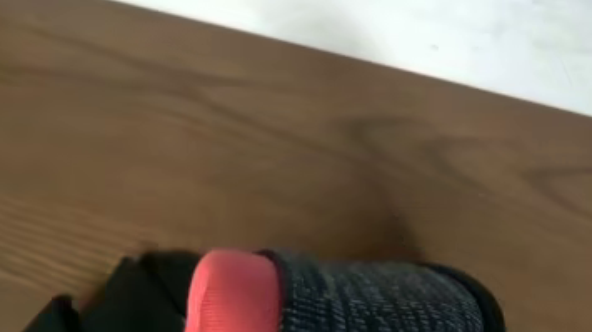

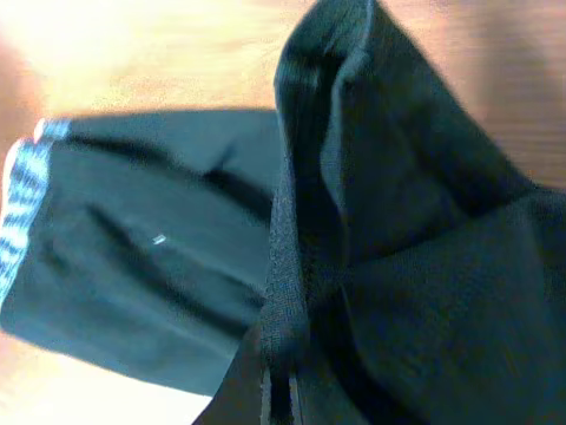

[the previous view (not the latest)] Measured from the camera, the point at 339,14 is 0.60 m away.
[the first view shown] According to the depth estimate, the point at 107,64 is 0.62 m from the camera.
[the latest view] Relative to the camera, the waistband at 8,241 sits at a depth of 0.31 m.
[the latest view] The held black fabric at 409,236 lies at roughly 0.22 m from the camera.
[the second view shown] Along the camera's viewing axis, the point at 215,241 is 0.27 m out.
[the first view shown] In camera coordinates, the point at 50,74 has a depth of 0.61 m.
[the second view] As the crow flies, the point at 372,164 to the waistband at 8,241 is 0.30 m.
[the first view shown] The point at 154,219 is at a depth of 0.52 m.
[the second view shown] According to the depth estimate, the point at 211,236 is 0.27 m from the camera.
